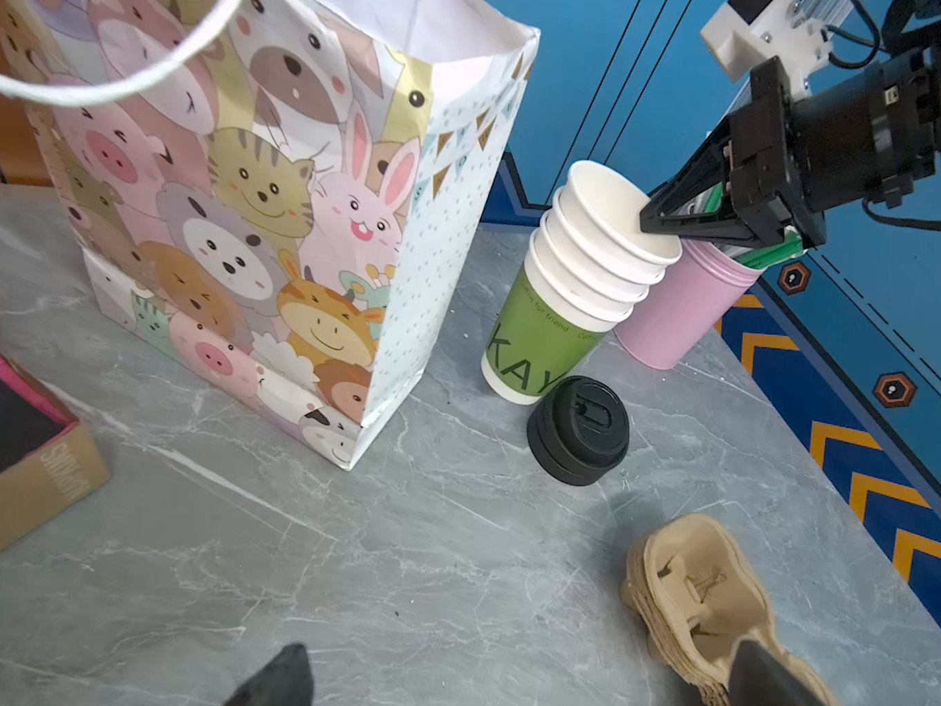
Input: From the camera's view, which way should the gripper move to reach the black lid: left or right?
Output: Right
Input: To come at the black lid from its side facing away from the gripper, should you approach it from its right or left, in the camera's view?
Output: Right
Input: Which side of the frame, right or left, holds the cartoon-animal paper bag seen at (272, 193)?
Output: Left
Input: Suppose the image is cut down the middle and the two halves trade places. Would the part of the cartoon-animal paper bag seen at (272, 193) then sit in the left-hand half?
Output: No
